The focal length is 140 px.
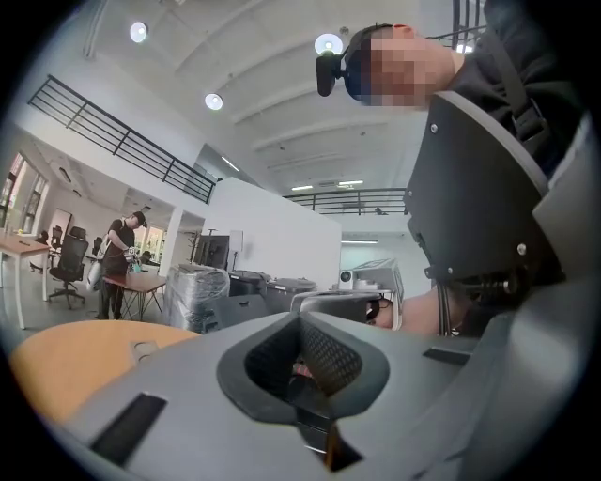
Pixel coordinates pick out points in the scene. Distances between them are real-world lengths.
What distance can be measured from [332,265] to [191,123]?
276.00 inches

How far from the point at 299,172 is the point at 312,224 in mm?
5906

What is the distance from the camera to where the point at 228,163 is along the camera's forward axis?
20.420ft

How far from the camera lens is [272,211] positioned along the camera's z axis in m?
3.621

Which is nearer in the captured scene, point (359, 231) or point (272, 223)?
point (272, 223)

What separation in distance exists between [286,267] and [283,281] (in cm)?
99.7

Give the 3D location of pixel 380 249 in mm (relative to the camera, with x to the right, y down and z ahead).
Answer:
(3167, 484, 5110)

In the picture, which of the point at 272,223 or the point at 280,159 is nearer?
the point at 272,223

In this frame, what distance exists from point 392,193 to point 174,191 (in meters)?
7.766

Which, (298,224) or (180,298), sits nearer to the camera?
(180,298)

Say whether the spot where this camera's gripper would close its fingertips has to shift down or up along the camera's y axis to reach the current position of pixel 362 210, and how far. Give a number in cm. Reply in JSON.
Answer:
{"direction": "up", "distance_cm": 103.6}

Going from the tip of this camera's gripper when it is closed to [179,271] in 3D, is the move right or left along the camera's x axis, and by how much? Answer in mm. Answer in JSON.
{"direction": "left", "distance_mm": 1466}

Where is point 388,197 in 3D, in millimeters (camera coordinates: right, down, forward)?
(3294, -1473, 4695)

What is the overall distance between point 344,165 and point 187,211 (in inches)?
289.56

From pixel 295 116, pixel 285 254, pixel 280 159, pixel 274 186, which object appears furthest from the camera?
pixel 274 186

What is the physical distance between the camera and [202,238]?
3664 millimetres

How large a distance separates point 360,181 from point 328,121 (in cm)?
385.1

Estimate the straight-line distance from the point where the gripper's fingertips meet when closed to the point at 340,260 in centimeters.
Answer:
280.2

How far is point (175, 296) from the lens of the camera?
1295 millimetres

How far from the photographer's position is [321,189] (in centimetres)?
842.5

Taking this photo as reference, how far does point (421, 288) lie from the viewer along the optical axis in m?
4.115

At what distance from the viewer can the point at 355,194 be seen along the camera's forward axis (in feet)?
16.572

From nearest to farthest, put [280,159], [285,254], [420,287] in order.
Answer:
[285,254]
[420,287]
[280,159]

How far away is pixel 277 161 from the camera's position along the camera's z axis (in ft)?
23.978

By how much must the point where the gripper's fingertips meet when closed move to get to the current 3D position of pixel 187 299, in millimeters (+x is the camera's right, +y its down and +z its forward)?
(-1269, 644, 1156)

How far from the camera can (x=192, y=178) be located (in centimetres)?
444.8

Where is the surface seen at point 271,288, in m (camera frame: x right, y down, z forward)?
(-0.403, 0.741, 1.934)
